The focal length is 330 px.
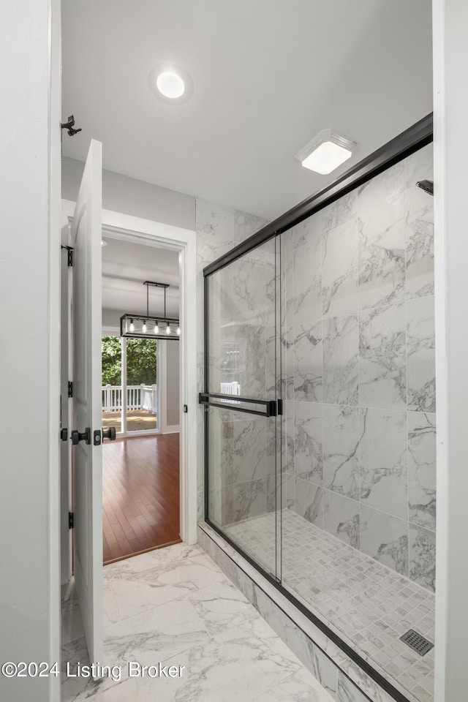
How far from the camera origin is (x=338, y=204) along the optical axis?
229 cm

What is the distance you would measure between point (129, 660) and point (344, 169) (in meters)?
2.90

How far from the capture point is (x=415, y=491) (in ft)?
5.82

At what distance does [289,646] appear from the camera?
4.56ft

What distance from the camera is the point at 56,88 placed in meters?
0.83

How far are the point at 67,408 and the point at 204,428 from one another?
931 mm

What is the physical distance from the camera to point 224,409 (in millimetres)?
2145

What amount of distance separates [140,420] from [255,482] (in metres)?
5.70

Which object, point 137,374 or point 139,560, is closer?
point 139,560

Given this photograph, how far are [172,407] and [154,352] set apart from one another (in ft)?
4.58

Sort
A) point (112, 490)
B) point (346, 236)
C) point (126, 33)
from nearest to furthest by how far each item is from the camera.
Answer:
point (126, 33) < point (346, 236) < point (112, 490)

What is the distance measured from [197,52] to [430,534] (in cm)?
249

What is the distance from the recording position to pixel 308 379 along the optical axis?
2.52m

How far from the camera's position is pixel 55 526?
2.49 feet

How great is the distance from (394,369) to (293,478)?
1.26 m

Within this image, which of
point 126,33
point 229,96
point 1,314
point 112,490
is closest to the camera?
point 1,314

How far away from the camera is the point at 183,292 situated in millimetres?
2357

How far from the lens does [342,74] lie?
1423 mm

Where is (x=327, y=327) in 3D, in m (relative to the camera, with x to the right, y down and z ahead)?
(0.68, -0.17, 2.35)

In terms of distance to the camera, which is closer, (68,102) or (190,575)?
(68,102)

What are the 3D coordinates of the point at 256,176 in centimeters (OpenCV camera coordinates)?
(15, -117, 219)

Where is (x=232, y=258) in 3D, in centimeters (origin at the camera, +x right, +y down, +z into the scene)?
(-1, -60, 210)

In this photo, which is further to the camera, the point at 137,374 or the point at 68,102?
the point at 137,374
